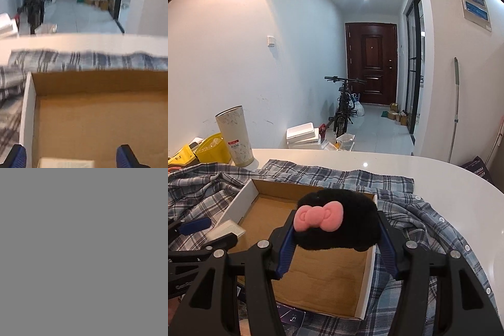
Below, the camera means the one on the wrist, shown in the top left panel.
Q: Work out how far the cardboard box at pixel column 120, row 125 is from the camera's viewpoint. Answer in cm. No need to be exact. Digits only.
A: 23
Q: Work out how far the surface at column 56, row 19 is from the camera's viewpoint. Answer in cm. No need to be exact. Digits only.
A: 238
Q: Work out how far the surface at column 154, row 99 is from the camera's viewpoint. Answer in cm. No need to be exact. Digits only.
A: 27
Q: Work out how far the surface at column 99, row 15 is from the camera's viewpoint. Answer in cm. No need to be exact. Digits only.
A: 259
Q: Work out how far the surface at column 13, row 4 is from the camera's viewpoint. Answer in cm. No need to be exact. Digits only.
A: 211
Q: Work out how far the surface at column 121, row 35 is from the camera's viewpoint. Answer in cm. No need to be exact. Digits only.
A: 44
